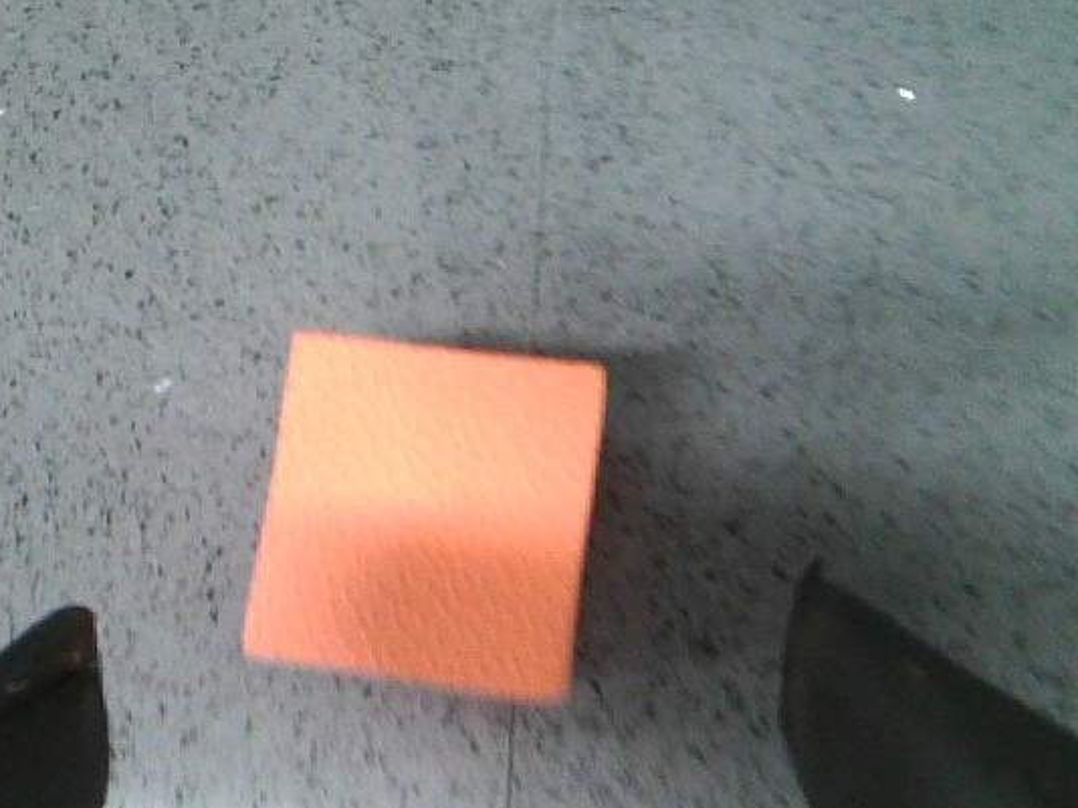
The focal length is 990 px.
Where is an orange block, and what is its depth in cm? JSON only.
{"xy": [424, 530], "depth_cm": 18.1}
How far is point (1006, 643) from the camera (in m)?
0.223
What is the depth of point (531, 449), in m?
0.183
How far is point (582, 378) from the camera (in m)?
0.185
